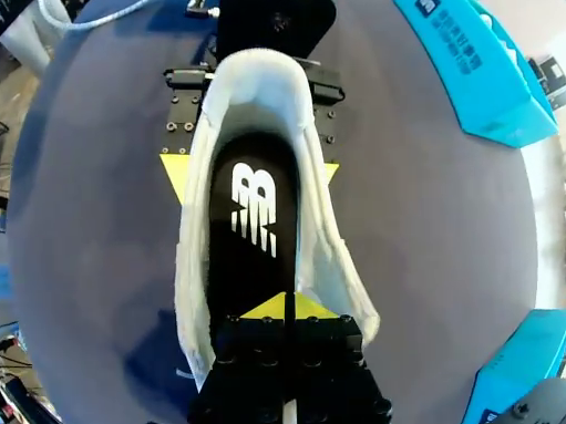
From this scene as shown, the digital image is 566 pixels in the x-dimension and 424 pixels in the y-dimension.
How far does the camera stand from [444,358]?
0.675ft

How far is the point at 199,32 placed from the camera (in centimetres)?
20.5

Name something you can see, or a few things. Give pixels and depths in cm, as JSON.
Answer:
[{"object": "insole", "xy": [253, 219], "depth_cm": 14.8}]

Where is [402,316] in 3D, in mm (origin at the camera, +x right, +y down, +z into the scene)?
(123, 109, 201)

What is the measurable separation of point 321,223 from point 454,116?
336 mm

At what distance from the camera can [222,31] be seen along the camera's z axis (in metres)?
0.112

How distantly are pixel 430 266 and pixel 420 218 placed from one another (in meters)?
0.056

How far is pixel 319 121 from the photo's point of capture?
0.512 ft

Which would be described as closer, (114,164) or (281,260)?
(281,260)

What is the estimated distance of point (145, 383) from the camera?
143 mm

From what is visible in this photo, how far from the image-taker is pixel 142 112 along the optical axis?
0.591 ft

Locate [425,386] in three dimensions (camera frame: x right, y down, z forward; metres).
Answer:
(0.183, 0.230, 0.195)

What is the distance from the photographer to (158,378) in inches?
5.81

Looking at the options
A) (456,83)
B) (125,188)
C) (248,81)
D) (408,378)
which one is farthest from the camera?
(456,83)

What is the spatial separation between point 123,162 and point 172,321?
144 millimetres

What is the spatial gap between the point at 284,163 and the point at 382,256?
0.132 metres

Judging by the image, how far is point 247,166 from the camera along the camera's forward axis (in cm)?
15.0

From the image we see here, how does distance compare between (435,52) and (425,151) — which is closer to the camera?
(425,151)
